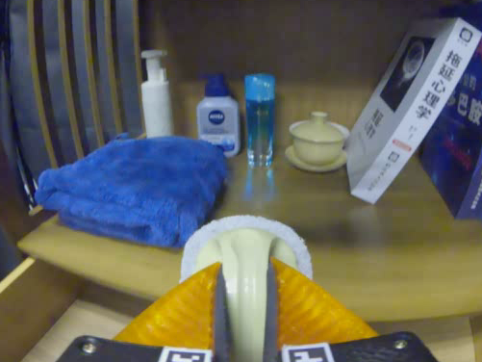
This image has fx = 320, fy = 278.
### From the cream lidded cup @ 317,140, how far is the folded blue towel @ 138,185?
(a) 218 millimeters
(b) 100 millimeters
a

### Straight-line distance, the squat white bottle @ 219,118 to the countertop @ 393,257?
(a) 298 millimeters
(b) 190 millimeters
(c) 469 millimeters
a

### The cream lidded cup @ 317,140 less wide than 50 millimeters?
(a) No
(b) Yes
a

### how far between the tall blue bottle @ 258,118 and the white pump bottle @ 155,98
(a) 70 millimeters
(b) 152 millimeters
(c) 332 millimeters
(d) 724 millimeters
b

